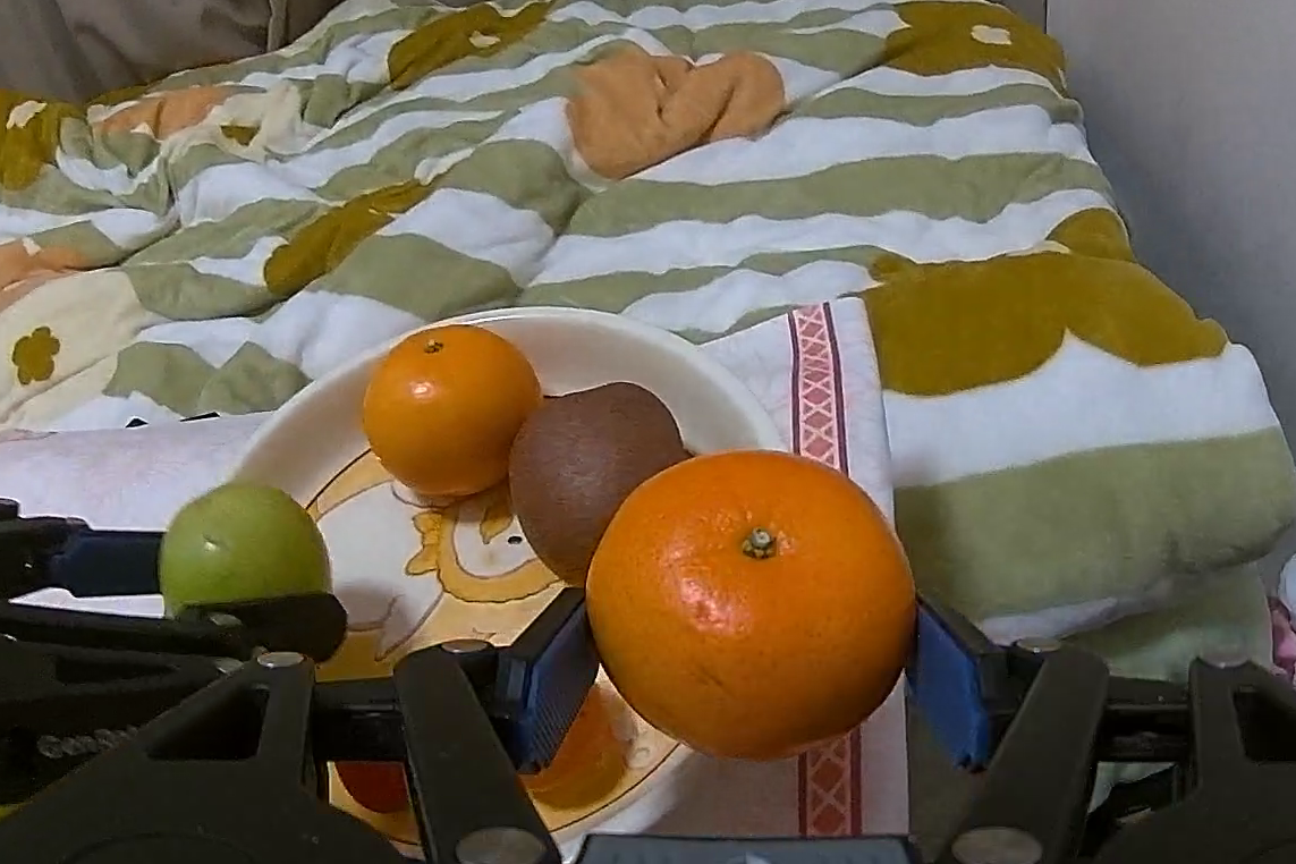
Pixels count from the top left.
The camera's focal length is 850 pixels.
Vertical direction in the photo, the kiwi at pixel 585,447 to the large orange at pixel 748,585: down.
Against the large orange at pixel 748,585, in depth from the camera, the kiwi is farther.
